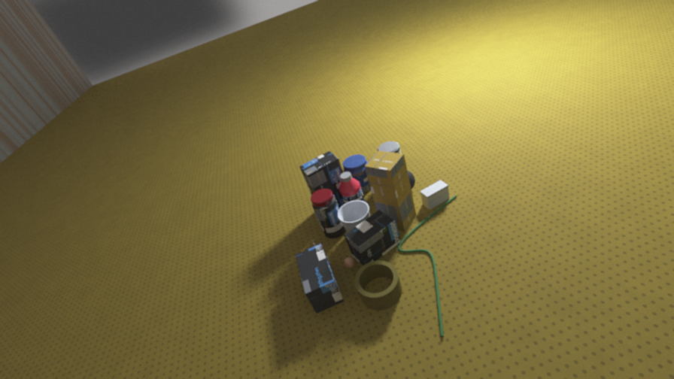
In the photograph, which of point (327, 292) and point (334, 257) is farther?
point (334, 257)

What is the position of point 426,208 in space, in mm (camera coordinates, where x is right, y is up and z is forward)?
(245, -52, 930)

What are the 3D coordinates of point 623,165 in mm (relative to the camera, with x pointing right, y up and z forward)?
(716, 61, 851)

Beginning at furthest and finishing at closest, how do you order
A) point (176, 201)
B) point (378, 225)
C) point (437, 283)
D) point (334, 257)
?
point (176, 201)
point (334, 257)
point (378, 225)
point (437, 283)

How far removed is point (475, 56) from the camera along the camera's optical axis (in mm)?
1632

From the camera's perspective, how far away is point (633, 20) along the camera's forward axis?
4.768 feet

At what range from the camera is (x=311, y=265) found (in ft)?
2.57

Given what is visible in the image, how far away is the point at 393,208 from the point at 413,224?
0.293ft

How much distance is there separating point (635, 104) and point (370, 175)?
0.86m

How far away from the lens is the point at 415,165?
1.10m

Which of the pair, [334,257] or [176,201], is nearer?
[334,257]

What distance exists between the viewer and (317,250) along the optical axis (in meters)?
0.81

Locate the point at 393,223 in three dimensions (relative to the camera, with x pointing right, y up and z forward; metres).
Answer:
(0.135, -0.082, 0.819)

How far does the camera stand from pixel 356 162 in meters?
1.02

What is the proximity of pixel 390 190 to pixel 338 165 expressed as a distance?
19.6cm

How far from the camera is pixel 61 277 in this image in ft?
3.88

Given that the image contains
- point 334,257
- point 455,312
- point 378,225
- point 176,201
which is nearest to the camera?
point 455,312

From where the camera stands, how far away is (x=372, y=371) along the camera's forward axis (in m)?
0.64

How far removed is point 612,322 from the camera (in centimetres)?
58.5

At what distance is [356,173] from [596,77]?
0.94 meters

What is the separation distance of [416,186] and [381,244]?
27.1 centimetres

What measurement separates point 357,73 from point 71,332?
167.4 centimetres

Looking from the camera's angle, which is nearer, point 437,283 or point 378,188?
point 437,283
